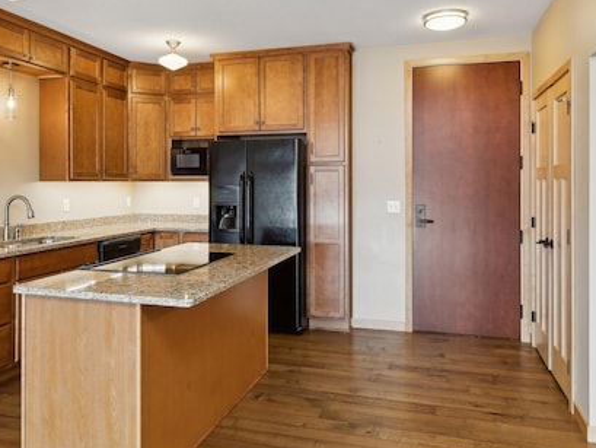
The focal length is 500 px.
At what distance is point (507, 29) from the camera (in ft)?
13.0

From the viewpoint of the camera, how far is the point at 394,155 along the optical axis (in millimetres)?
4472

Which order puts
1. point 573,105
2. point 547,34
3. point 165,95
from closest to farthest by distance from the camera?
point 573,105 → point 547,34 → point 165,95

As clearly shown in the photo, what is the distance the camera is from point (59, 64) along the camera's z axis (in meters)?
3.94

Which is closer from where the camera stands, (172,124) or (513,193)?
(513,193)

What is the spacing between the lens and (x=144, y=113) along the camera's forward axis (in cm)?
496

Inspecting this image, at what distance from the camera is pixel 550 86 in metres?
3.39

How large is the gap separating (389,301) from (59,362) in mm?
3056

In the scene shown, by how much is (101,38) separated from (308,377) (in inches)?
125

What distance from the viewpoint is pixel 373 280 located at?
458cm

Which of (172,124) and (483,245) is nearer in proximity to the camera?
(483,245)

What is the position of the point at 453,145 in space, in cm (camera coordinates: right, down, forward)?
(133, -68, 432)

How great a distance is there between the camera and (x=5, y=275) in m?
3.17

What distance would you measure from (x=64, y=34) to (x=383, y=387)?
3.60 meters

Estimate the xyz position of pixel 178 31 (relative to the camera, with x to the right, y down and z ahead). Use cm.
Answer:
(-96, -155, 393)

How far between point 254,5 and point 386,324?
2.88 meters

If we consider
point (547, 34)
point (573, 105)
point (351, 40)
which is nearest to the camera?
point (573, 105)

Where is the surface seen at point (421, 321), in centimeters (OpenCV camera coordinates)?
(108, 84, 450)

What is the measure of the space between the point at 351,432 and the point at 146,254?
1.48m

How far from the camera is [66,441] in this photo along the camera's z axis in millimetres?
2113

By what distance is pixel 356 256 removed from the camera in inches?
182

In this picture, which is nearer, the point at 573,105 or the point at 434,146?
the point at 573,105

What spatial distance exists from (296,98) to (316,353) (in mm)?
2174
